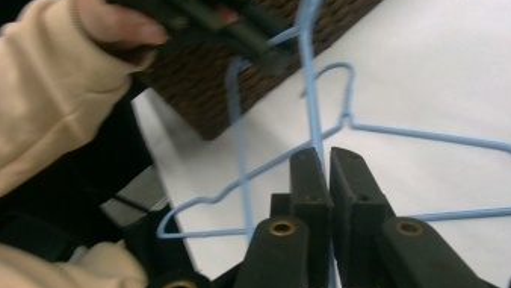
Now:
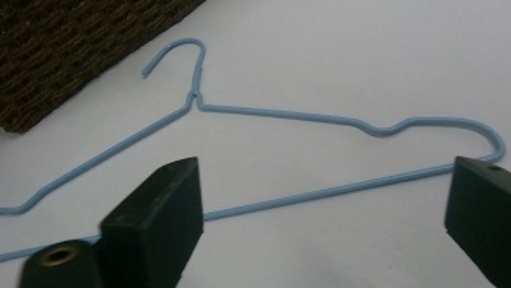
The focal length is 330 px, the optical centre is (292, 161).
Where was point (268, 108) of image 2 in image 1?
[415, 129]
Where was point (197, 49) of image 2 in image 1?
[347, 72]
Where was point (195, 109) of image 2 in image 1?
[347, 127]
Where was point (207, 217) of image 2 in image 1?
hidden
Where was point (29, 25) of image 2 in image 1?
[225, 60]
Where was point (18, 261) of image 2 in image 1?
[215, 238]
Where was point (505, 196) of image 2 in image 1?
on the gripper
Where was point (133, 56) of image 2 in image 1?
[292, 79]
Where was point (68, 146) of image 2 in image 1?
[244, 153]
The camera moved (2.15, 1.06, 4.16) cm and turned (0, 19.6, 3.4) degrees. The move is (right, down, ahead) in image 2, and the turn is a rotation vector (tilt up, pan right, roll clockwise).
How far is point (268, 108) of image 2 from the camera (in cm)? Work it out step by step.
Match in image 1: (415, 129)
Lens distortion: small
Corrected for the turn = (415, 129) rotated by (0, -19.6, -3.4) degrees = (295, 127)
Parallax in x = 295 - 268 = 27 px
Pixels from centre = 295 - 292 = 3 px
Depth = (focal length * move right - pixels from centre * move ahead) / parallax = (330 * 2.15 - 3 * 4.16) / 27 = (709.5 - 12.48) / 27 = 697.02 / 27 = 25.8 cm
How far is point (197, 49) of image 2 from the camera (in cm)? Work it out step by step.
Match in image 1: (347, 72)
Lens distortion: small
Corrected for the turn = (347, 72) rotated by (0, -19.6, -3.4) degrees = (228, 72)
Parallax in x = 228 - 197 = 31 px
Pixels from centre = 228 - 292 = -64 px
Depth = (focal length * move right - pixels from centre * move ahead) / parallax = (330 * 2.15 - (-64) * 4.16) / 31 = (709.5 - (-266.24)) / 31 = 975.74 / 31 = 31.5 cm
